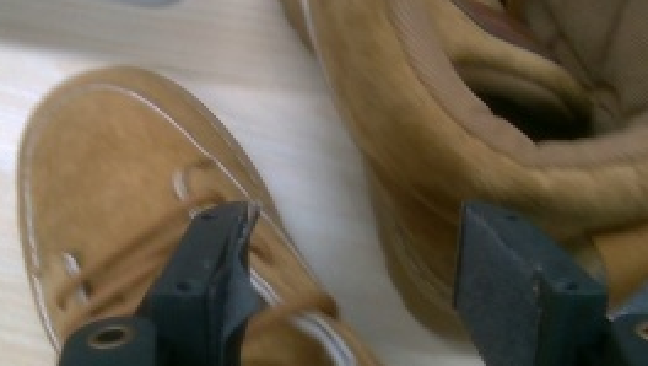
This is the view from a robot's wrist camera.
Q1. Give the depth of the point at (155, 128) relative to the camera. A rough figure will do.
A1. 20 centimeters.

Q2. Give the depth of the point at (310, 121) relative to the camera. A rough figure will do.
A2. 27 centimeters.

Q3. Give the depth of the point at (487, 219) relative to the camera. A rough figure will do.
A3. 10 centimeters.

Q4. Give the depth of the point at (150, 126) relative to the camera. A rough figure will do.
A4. 20 centimeters.

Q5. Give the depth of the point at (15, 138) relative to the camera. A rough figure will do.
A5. 28 centimeters.

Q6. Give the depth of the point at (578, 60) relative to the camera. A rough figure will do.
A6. 19 centimeters.

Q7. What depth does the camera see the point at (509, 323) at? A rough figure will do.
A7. 8 centimeters.

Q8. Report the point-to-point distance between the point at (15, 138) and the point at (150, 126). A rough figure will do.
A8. 12 centimeters.

